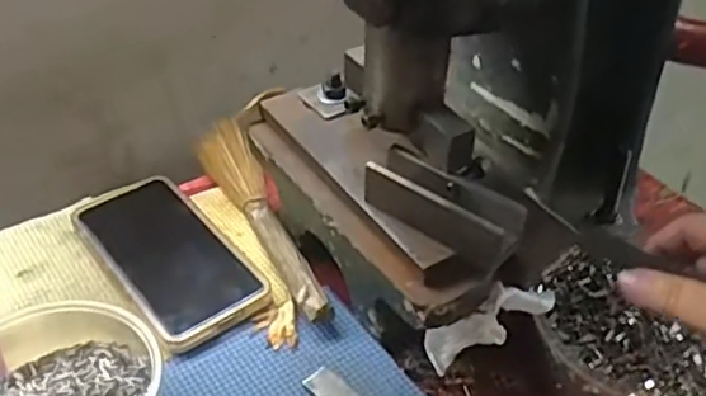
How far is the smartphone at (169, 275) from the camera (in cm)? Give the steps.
Opposite edges: (116, 188), (227, 328)
Real span parallel to the image plane ≈ 12.1 cm
Span in the image = √((227 - 116)² + (328 - 188)²) = 179 px
Focal length ≈ 720 px
Distance from the camera = focal length × real span / span in the image = 720 × 12.1 / 179 = 48.7 cm
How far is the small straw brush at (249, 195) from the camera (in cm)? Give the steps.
Opposite edges: (213, 126), (310, 320)
Real span parallel to the image plane ≈ 15.7 cm
Span in the image = √((310 - 213)² + (320 - 126)²) = 217 px
Distance from the camera = focal length × real span / span in the image = 720 × 15.7 / 217 = 52.1 cm
